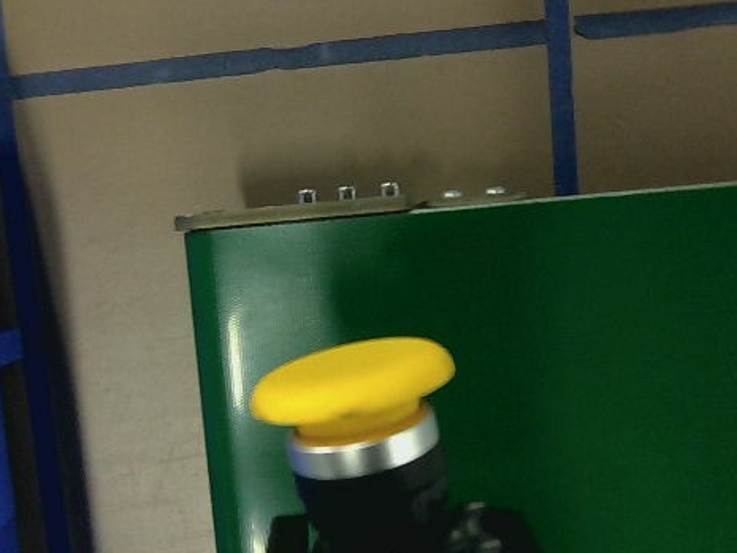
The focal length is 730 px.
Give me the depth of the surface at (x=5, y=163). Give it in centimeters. It's about 32.0 cm away.
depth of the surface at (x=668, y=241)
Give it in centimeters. Looks like 25.3 cm.
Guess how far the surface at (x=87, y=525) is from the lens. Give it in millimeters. Looks like 333 mm.
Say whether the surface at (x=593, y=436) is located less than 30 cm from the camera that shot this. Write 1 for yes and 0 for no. 1
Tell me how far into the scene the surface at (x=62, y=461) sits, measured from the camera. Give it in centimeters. I'd estimate 33.1 cm.
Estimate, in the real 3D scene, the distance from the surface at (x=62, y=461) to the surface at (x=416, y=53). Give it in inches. Around 9.5 in, point to point.
